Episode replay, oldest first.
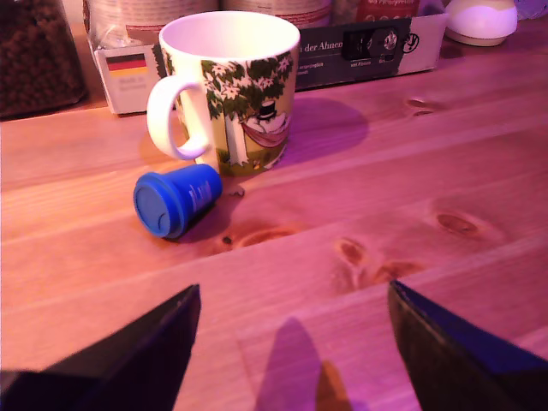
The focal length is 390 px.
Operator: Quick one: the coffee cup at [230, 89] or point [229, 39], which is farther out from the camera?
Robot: point [229, 39]
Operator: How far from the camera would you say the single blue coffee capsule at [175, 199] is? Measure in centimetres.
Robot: 19.7 cm
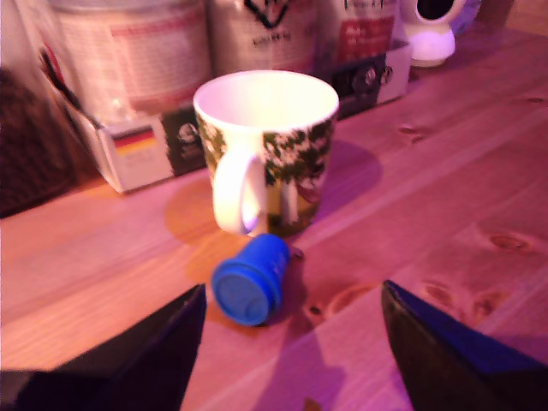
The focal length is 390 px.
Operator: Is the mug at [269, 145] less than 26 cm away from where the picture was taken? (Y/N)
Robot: Y
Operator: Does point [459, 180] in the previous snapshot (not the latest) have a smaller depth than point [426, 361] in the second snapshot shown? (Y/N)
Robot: N
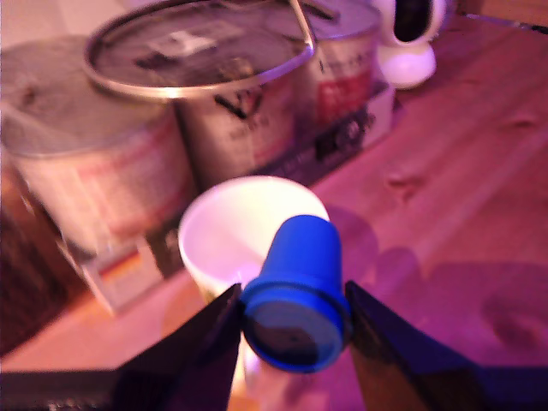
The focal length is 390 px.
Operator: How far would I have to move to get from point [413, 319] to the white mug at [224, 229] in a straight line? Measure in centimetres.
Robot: 13.4 cm
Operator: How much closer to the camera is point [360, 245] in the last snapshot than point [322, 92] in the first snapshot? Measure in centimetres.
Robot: 5.1 cm
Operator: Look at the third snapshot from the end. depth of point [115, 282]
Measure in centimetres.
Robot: 19.4 cm
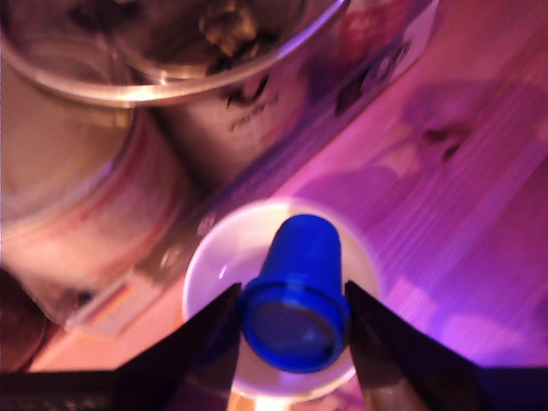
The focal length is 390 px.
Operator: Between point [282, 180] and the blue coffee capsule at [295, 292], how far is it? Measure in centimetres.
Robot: 16.7 cm
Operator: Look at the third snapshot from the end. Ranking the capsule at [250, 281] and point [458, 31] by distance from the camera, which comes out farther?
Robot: point [458, 31]
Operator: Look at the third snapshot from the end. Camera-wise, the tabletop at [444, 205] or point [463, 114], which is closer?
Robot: the tabletop at [444, 205]
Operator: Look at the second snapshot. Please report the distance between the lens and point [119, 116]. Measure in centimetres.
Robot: 25.7 cm
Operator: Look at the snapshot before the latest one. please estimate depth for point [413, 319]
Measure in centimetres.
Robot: 25.2 cm
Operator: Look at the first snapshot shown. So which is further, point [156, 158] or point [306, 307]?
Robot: point [156, 158]
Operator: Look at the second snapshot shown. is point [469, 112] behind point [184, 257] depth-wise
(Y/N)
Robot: Y
